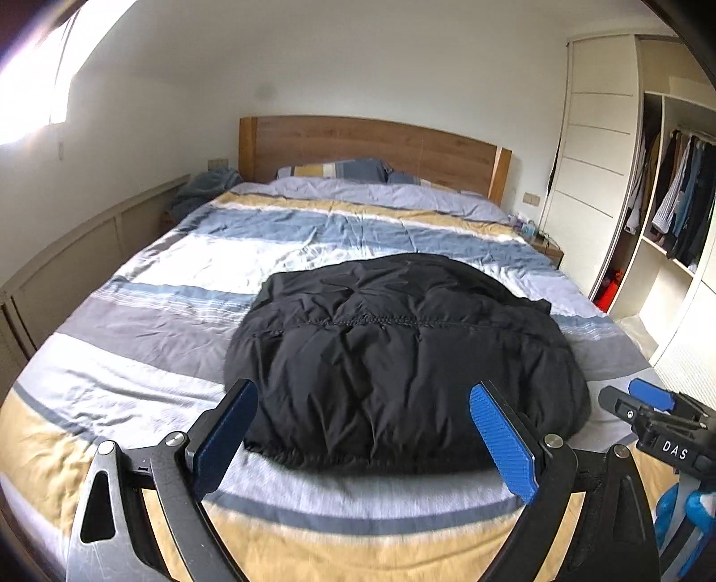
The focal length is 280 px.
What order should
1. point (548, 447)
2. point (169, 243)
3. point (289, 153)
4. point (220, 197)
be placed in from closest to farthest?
point (548, 447)
point (169, 243)
point (220, 197)
point (289, 153)

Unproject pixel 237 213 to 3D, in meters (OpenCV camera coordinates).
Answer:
(-0.554, -0.401, 1.072)

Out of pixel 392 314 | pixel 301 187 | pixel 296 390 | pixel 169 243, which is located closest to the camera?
pixel 296 390

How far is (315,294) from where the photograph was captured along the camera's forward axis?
382 mm

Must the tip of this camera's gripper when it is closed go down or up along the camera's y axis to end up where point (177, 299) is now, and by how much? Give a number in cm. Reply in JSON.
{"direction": "up", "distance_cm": 4.8}

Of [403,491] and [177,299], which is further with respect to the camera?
[177,299]

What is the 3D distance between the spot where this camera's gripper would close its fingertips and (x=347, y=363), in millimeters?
163

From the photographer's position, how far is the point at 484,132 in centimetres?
152.3

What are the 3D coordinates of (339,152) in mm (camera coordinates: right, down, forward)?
(-157, -978, 1578)

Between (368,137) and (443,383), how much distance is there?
5.594 feet

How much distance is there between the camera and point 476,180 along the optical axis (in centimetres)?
168.6

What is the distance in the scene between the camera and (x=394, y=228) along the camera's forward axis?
3.613 ft

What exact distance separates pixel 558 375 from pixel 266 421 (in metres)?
0.385

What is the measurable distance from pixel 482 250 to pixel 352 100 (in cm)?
128.0

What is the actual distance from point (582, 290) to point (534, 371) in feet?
5.611

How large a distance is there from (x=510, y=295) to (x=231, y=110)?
1975 millimetres

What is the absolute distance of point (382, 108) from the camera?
4.761 feet

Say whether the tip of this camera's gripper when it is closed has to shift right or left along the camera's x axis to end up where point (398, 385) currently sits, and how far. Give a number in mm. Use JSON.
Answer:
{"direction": "right", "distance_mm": 36}

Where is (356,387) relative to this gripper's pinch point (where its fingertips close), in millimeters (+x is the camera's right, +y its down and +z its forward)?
(-8, 52, 153)

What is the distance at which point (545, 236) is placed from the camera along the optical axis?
5.901 feet

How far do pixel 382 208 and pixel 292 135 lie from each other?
2.692ft

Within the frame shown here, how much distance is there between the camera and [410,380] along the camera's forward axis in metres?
0.281

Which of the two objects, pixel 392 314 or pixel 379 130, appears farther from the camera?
pixel 379 130

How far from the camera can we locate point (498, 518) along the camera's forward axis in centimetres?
24.7

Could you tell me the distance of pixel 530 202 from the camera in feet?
5.994

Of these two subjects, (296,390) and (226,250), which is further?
(226,250)

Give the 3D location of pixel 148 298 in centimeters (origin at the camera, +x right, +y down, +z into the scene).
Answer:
(-52.3, -1.6, 52.0)
